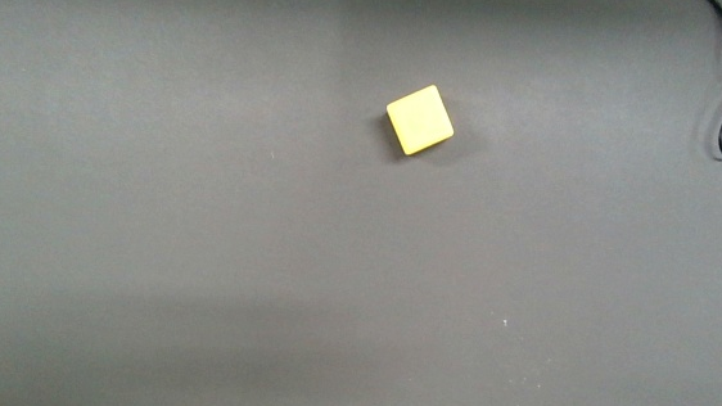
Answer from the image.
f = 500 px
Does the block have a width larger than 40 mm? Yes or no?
Yes.
